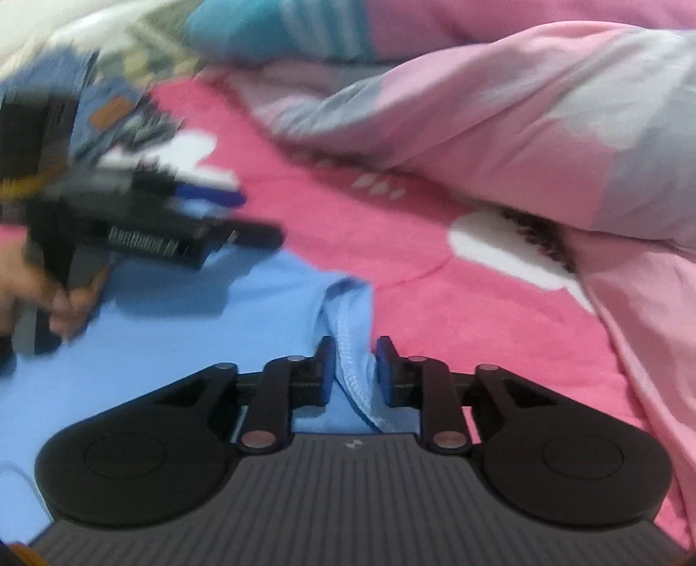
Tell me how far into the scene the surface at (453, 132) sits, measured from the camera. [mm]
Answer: 193 mm
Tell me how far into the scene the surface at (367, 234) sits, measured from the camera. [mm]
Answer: 230 mm
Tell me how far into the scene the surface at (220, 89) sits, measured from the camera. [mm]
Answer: 427 mm
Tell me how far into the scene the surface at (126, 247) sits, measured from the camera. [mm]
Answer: 121 mm
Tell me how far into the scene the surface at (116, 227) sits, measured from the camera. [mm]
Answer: 116 mm
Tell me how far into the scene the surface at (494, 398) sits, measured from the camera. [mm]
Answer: 72 mm
